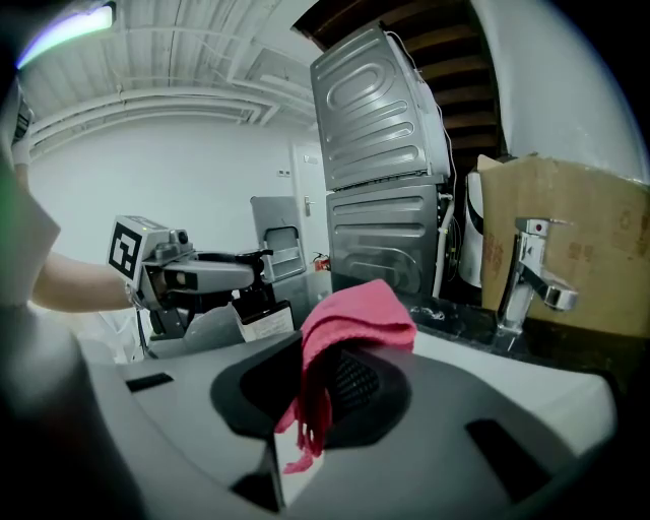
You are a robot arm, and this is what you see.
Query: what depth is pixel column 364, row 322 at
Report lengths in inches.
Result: about 3.5 inches
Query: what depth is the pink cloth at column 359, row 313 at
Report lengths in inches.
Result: about 3.7 inches
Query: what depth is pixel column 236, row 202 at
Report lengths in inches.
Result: about 67.5 inches
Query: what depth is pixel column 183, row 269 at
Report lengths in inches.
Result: about 5.1 inches
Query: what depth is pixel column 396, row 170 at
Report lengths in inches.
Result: about 18.5 inches
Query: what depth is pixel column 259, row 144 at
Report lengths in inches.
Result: about 70.4 inches
